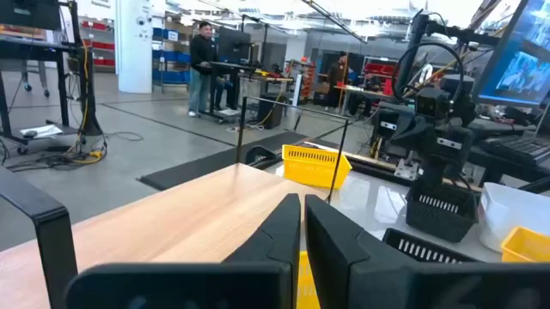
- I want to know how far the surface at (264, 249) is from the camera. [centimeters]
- Maybe 6.3 cm.
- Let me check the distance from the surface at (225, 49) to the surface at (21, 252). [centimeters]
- About 327.0 cm apart.
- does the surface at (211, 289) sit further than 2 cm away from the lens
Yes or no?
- Yes.
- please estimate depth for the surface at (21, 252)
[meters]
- I'd say 0.312 m.
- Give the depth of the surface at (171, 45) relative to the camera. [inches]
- Its depth is about 161.8 in.
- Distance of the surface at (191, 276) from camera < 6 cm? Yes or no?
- Yes.
